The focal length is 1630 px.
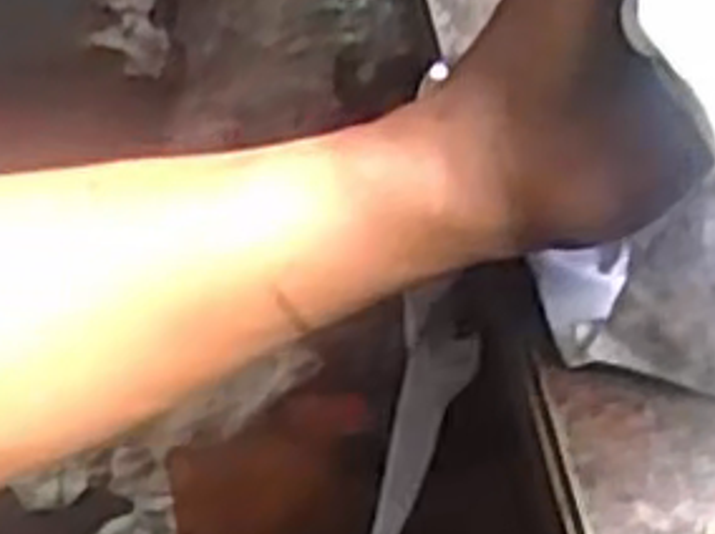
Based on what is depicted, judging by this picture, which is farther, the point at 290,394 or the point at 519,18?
the point at 290,394

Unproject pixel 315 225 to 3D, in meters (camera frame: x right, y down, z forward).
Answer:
(-0.010, -0.010, 0.388)

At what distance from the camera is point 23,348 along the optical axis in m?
0.375

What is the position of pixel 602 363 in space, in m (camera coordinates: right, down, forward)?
(0.063, 0.025, 0.413)

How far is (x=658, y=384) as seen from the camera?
0.413m

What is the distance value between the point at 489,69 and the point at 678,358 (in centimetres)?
8.8

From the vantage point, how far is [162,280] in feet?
1.253

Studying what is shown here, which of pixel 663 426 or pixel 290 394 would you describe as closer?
pixel 663 426

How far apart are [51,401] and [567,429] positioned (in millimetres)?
127

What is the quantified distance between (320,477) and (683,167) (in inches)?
23.80

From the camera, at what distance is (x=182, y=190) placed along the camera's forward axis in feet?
1.276

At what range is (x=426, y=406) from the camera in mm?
603

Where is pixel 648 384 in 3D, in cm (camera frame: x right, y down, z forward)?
(7.4, 3.0, 41.3)

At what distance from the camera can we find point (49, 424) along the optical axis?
380 millimetres

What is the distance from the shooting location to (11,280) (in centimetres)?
37.5

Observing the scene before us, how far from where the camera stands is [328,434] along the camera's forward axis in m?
0.966

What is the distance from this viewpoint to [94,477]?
1.402 m

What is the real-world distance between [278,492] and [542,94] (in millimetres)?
633

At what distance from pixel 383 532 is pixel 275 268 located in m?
0.296

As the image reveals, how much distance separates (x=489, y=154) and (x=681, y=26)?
2.24 inches

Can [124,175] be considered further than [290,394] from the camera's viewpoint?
No
